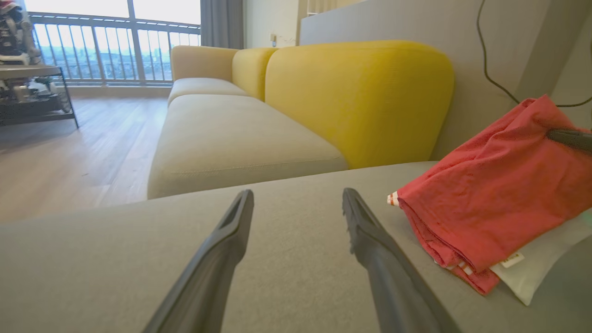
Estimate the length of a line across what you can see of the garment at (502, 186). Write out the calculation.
True size ≈ 13.1 cm
Edges: (469, 139), (538, 236)
Size in pixels = √((538 - 469)² + (236 - 139)²) = 119 px
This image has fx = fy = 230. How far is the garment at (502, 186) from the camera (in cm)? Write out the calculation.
Distance = focal length × true size / size in pixels = 230 × 13.1 / 119 = 25.3 cm
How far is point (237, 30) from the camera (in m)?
3.172
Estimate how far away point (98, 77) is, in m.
2.964
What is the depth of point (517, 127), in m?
0.251
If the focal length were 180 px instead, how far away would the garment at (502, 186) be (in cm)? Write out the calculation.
Distance = focal length × true size / size in pixels = 180 × 13.1 / 119 = 19.8 cm
